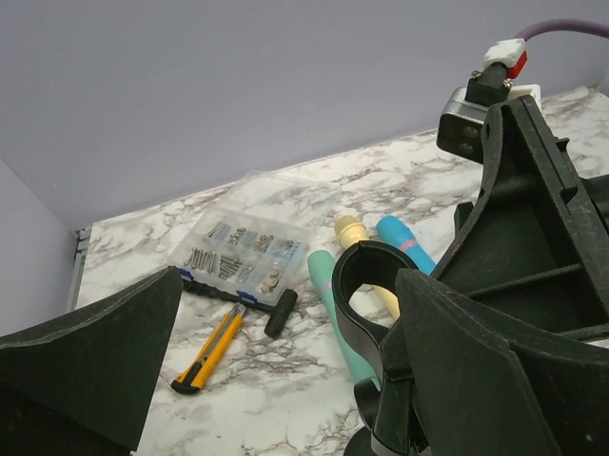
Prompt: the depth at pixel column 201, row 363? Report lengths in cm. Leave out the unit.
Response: 49.6

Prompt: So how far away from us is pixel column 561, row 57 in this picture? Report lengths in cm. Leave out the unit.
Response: 75.9

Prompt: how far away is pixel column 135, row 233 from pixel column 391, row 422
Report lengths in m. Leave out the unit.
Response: 0.671

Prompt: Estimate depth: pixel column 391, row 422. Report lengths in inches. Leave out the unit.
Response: 5.6

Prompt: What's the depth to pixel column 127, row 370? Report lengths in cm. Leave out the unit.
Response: 10.3

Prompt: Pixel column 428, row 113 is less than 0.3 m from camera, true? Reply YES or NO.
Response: NO

